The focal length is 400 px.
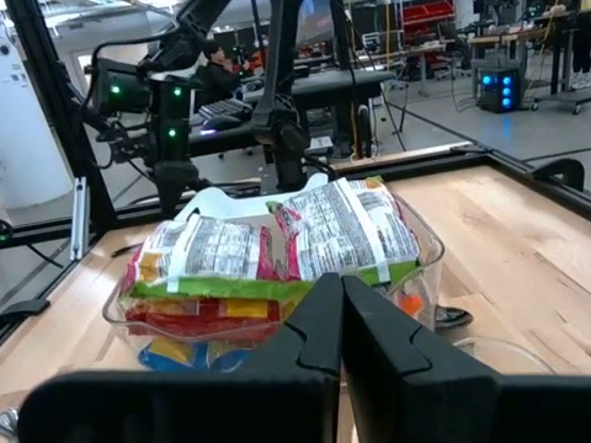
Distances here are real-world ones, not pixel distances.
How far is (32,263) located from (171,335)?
3230mm

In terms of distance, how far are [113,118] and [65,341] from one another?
1.021ft

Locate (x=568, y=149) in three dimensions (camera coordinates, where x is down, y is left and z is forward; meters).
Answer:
(-0.601, -2.278, 3.259)

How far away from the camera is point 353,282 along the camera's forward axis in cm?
9.8

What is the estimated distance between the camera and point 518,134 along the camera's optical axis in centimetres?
387.8

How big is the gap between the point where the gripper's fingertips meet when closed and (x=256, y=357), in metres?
0.05

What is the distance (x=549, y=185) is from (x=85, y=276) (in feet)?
2.29

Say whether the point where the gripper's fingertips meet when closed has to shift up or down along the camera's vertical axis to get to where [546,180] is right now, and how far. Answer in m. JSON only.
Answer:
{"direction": "up", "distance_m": 0.082}

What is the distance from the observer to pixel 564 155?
3.16 m

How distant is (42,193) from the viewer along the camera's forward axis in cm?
381.9

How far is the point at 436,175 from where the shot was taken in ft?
2.42

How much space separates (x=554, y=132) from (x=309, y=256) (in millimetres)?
4360

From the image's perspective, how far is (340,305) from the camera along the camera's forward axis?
83 millimetres

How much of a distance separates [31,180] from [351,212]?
427.4 centimetres

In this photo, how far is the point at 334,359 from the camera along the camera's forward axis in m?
0.06

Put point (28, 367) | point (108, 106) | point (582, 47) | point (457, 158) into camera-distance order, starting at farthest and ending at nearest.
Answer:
point (582, 47) > point (457, 158) > point (108, 106) > point (28, 367)

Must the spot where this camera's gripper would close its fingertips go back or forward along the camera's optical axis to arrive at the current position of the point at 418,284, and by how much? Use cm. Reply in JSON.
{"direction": "forward", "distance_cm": 17.7}

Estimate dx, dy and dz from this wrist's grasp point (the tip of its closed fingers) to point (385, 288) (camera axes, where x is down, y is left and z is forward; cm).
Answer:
(2.9, -5.1, 17.6)

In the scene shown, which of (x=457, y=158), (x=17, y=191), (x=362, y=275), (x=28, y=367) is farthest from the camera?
(x=17, y=191)

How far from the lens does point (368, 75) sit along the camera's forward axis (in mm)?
1210

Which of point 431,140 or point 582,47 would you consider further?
point 582,47

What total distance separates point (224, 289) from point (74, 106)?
0.56m

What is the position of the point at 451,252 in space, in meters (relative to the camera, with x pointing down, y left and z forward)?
(0.038, -0.190, 0.481)

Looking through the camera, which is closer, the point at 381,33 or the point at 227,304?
the point at 227,304

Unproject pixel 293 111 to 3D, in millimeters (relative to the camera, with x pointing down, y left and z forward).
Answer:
(-190, 3, 693)

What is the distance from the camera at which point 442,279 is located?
1.422 ft

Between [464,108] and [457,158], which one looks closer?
[457,158]
